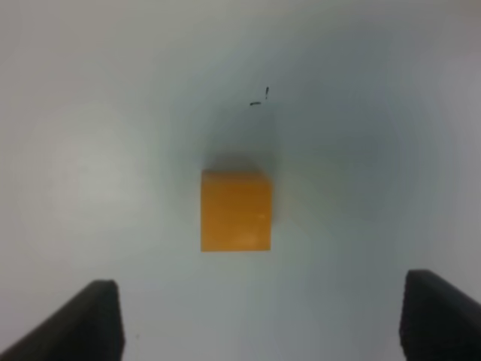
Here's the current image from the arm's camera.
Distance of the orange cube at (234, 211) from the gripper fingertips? 13.0 cm.
